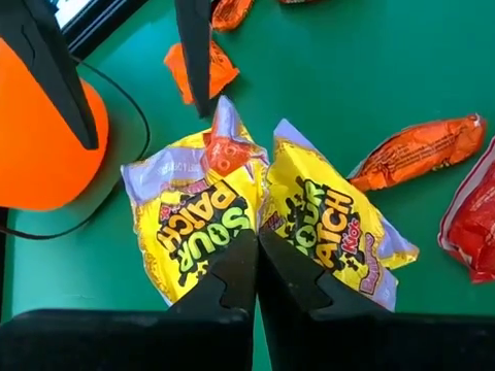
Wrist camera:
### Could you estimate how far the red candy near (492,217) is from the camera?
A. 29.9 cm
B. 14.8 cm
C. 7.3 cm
B

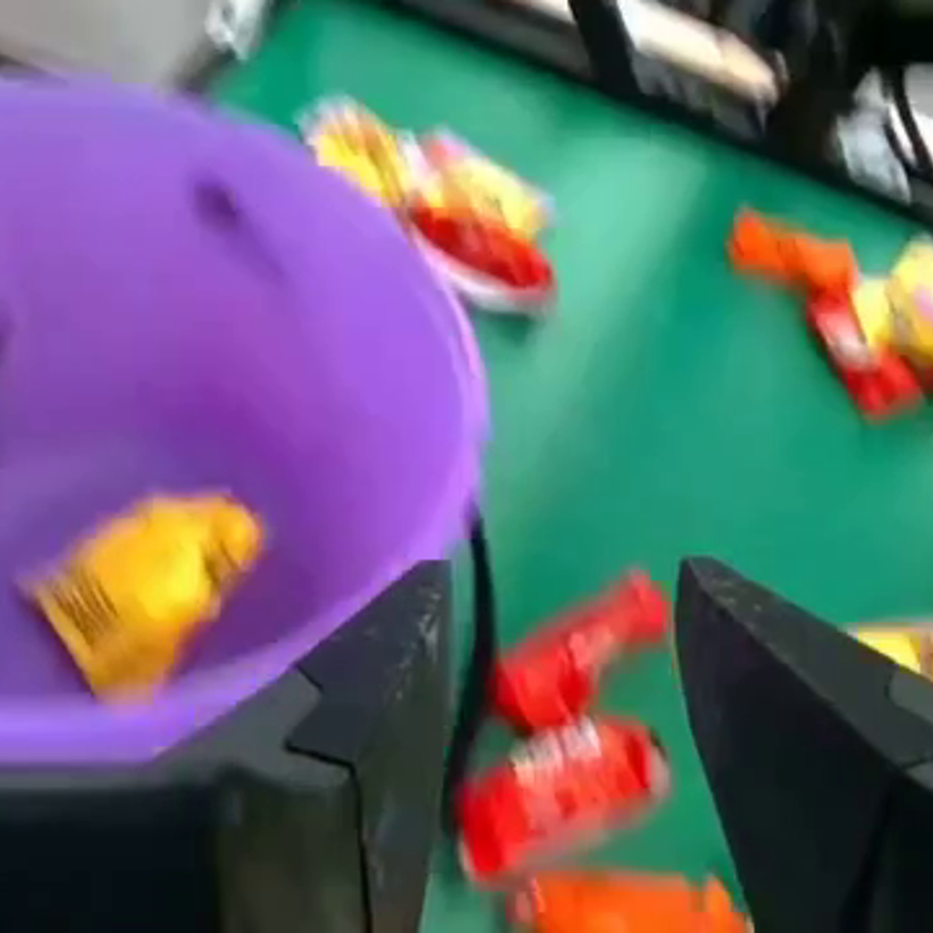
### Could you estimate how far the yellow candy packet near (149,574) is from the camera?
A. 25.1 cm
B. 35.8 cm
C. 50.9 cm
A

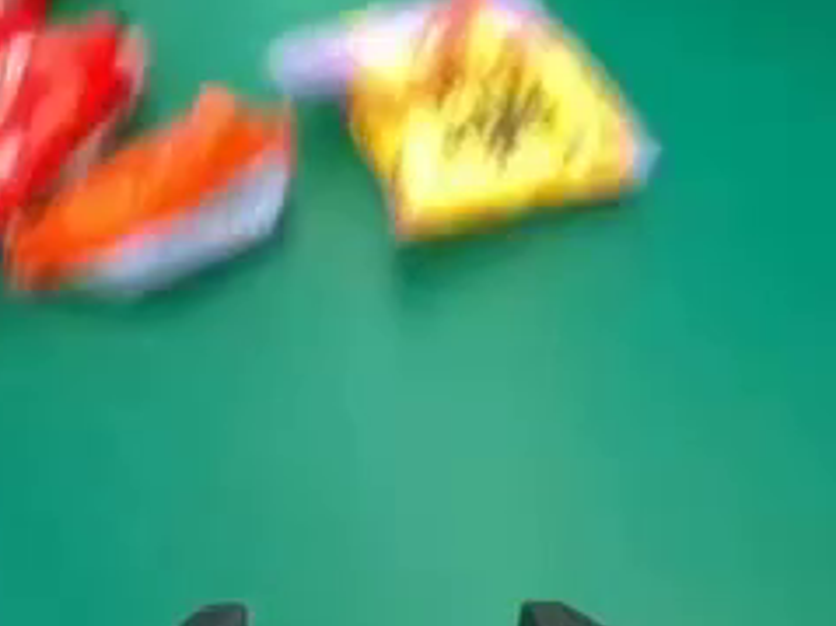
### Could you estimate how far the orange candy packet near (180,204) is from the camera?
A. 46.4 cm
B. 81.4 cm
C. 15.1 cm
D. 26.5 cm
D

